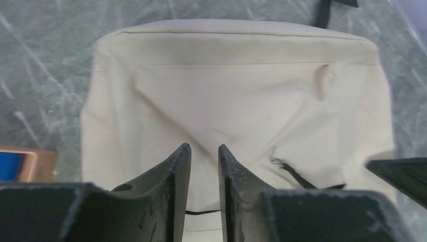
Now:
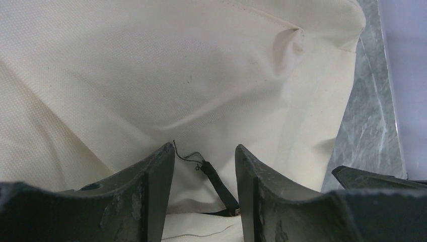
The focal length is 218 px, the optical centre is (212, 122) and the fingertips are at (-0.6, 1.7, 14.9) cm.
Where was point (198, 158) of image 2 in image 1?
[278, 161]
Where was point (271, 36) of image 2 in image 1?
[309, 75]
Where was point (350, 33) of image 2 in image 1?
[369, 55]
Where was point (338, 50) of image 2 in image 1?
[364, 66]
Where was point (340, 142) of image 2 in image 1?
[396, 134]
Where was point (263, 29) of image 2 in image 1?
[301, 72]
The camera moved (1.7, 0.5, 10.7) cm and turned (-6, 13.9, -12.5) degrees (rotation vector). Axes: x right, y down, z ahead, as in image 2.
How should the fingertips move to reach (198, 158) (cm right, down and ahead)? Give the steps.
Match in image 1: (278, 161)
Lens distortion: too large to triangulate
Depth ≈ 16.4 cm
Right of the camera = (x − centre x) × depth / focal length = (198 − 212) × 16.4 / 218 = -1.1 cm
Down from the camera = (y − centre y) × depth / focal length = (158 − 122) × 16.4 / 218 = 2.7 cm
Offset = (right, down, depth) − fingertips = (-1.1, 2.7, 16.4) − (-0.6, 1.7, 14.9) = (-0.5, 1.0, 1.5) cm
Between the fingers? maybe
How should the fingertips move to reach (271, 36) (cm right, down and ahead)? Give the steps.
Match in image 1: (309, 75)
Lens distortion: small
Without the rotation = (309, 75) rotated by (6, -13.9, 12.5) degrees = (262, 71)
Disparity in y = 71 − 36 = 35 px
Pixels from centre = 71 − 122 = -51 px
Depth = (focal length × move down − pixels from centre × move ahead) / disparity = (218 × 0.5 − (-51) × 10.7) / 35 = (109 − (-545.7)) / 35 = 654.7 / 35 = 18.7 cm
Right of the camera = (x − centre x) × depth / focal length = (271 − 212) × 18.7 / 218 = 5.1 cm
Down from the camera = (y − centre y) × depth / focal length = (36 − 122) × 18.7 / 218 = -7.4 cm
Offset = (right, down, depth) − fingertips = (5.1, -7.4, 18.7) − (-0.6, 1.7, 14.9) = (5.7, -9.1, 3.8) cm
Between the fingers? no
